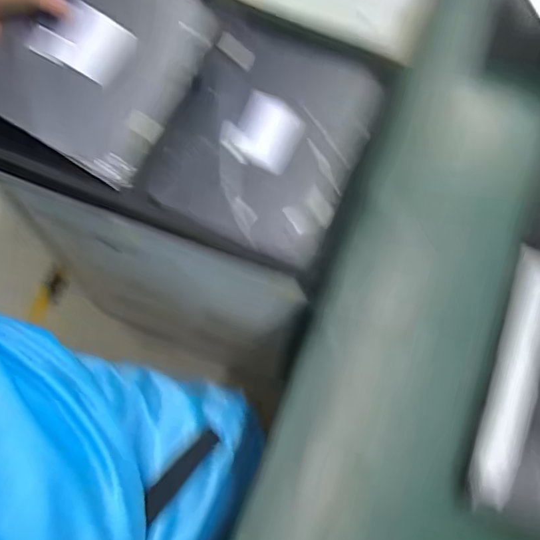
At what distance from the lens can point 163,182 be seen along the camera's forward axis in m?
0.550

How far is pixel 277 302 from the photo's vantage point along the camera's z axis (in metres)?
0.549

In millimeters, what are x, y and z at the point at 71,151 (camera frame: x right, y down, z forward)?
(-204, -114, 535)

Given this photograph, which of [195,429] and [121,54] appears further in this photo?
[121,54]

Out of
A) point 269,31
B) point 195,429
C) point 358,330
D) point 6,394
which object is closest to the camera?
point 6,394

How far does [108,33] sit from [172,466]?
18.15 inches

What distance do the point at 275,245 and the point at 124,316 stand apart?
610mm

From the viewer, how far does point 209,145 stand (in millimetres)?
565

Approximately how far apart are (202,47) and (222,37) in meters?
0.025

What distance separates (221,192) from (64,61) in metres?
0.204

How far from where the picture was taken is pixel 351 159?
569 mm

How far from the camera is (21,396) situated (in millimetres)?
347

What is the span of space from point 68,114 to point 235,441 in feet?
1.262

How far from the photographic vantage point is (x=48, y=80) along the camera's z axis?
55.0cm

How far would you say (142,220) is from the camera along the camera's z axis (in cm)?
54.0

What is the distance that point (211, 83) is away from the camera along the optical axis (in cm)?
59.2

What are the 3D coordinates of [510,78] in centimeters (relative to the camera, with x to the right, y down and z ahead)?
(20.9, -16.0, 46.8)

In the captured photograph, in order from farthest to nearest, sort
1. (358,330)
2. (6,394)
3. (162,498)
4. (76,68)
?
1. (76,68)
2. (162,498)
3. (358,330)
4. (6,394)

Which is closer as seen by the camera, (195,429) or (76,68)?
(195,429)

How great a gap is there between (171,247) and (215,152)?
0.112m

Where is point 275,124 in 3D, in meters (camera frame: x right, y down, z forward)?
(0.006, -0.150, 0.573)

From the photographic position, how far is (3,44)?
538 millimetres

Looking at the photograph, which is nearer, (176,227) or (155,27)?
(176,227)
